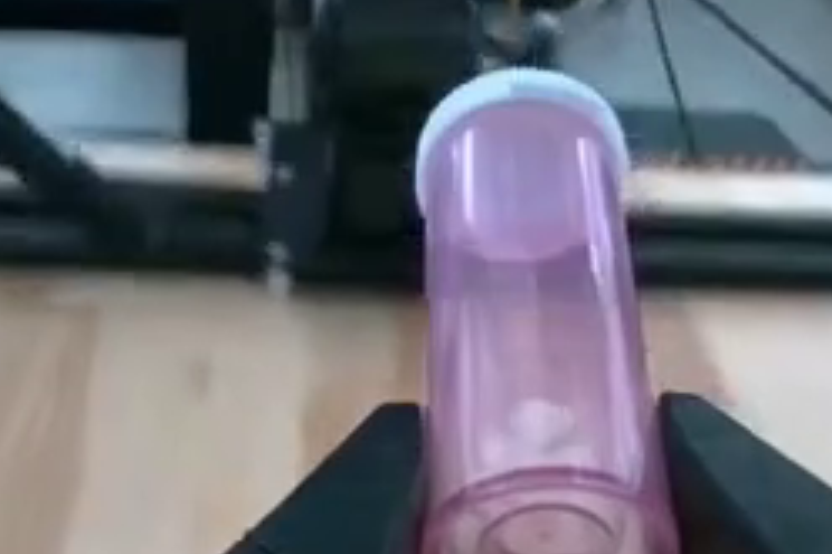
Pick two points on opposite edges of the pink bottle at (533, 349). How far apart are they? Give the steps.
True span ≈ 2.1 cm
Endpoints: (426, 351), (641, 347)
Apparent span = √((641 - 426)² + (351 - 347)²) = 215 px
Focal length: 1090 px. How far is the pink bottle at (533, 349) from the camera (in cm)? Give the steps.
Distance = focal length · true span / apparent span = 1090 · 2.1 / 215 = 10.6 cm
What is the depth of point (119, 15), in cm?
92.3
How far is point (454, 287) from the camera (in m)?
0.112
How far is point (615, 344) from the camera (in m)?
0.104
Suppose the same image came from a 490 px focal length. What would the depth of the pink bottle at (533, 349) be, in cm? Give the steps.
Distance = focal length · true span / apparent span = 490 · 2.1 / 215 = 4.8 cm
